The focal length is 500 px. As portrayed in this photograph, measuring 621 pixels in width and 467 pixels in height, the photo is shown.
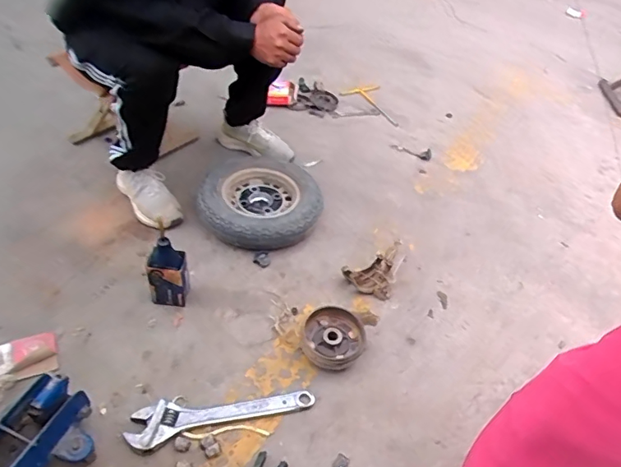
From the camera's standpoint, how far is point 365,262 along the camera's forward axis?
1.256 meters

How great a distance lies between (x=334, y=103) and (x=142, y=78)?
0.934 metres

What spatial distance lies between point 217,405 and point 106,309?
360 mm

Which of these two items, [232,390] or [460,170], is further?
[460,170]

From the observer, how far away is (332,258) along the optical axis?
127.4cm

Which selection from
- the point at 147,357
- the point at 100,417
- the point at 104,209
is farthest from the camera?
the point at 104,209

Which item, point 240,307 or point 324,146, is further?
point 324,146

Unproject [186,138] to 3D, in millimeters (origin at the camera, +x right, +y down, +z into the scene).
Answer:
(-392, -299, 1562)

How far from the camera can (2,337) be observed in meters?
1.066

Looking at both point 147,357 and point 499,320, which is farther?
point 499,320

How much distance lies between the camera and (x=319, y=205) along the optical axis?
130.9 cm

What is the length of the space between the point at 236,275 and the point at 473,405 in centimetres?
60.5

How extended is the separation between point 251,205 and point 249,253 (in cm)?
15.1

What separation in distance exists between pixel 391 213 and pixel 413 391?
1.805 ft

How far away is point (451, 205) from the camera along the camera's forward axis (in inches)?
59.34

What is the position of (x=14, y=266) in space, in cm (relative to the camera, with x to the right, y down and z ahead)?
(-70.6, 7.9, 118.3)

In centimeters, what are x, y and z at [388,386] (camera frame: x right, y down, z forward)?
(16.6, 32.2, 104.8)

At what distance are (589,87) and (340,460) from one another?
1.904 metres

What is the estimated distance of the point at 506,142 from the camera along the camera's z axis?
1.756 metres

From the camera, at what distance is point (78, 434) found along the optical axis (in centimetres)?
87.7

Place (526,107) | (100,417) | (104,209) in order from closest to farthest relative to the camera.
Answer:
(100,417)
(104,209)
(526,107)

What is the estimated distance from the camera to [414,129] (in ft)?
5.720

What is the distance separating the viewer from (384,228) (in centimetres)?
136.9
